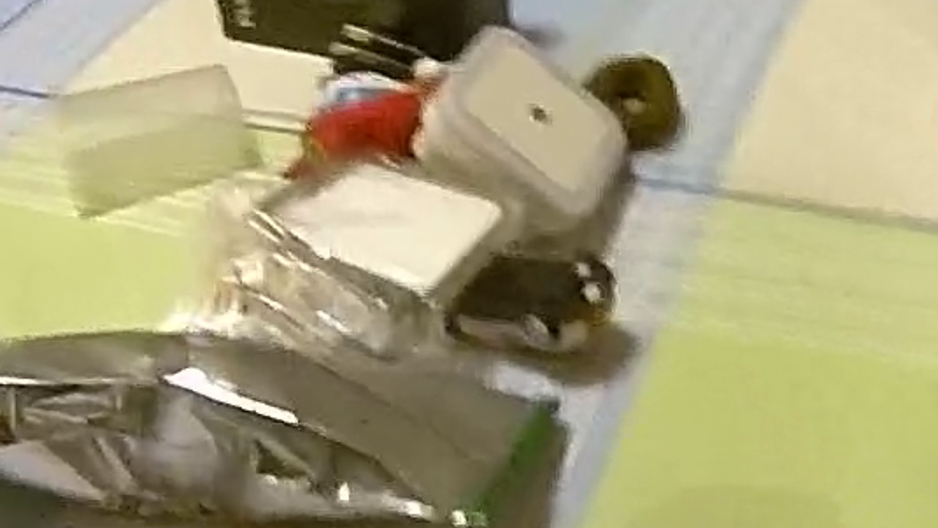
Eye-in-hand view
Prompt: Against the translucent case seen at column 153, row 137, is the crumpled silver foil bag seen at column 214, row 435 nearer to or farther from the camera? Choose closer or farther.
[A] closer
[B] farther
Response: [A] closer

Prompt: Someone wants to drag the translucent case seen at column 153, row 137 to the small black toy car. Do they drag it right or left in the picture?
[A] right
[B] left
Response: [A] right

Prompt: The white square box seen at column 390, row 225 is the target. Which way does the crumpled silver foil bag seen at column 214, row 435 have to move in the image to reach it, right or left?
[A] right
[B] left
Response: [A] right

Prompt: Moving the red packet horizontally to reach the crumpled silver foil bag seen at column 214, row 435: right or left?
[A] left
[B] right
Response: [A] left

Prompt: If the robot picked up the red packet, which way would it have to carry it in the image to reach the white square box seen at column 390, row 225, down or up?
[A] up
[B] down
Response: [B] down

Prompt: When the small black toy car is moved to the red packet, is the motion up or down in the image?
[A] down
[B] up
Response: [B] up

